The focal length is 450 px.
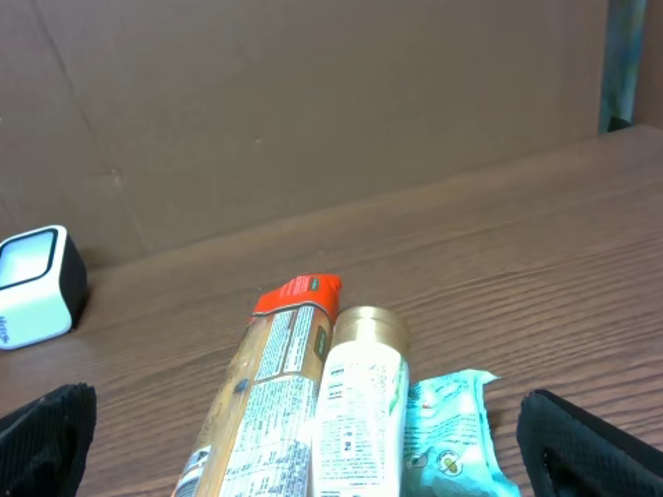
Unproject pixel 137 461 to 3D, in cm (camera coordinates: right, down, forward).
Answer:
(-13.9, 15.3, 31.2)

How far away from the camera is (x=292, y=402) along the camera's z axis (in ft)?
0.821

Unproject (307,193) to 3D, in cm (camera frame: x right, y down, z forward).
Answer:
(-3.4, -7.6, 62.6)

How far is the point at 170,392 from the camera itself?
368 mm

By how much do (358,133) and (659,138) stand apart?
39.5 cm

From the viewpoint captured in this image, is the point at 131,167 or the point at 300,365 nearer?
the point at 300,365

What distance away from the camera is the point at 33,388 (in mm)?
407

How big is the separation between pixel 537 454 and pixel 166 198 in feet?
1.909

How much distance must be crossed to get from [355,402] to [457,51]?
1.619 ft

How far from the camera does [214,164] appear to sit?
58.7cm

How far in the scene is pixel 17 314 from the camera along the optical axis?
0.456m

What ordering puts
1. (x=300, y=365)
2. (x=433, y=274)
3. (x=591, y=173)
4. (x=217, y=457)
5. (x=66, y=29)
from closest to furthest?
(x=217, y=457)
(x=300, y=365)
(x=433, y=274)
(x=66, y=29)
(x=591, y=173)

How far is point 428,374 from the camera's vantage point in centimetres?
33.1

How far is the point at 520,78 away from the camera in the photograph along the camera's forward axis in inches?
23.57

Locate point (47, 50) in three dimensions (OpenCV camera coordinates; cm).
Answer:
(-32.7, -22.9, 49.4)

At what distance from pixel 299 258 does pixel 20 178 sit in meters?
0.381

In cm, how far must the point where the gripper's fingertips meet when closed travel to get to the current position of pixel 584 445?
5.1

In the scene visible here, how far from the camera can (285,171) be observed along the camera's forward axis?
0.606 m

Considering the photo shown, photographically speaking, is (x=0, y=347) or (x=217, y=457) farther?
(x=0, y=347)

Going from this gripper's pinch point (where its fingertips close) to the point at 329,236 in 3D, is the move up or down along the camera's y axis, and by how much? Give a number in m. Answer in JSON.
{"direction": "up", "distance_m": 0.049}

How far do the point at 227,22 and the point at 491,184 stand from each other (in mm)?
381

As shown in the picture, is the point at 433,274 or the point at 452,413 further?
the point at 433,274

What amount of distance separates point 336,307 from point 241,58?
13.49 inches

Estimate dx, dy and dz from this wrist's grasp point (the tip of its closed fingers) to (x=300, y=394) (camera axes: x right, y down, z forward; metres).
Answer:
(-0.012, 0.049, 0.160)

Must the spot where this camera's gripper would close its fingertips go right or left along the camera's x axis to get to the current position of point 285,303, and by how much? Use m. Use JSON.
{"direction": "left", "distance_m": 0.032}

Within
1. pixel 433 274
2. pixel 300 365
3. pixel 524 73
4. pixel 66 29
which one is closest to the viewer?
pixel 300 365

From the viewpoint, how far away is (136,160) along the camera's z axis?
0.569 meters
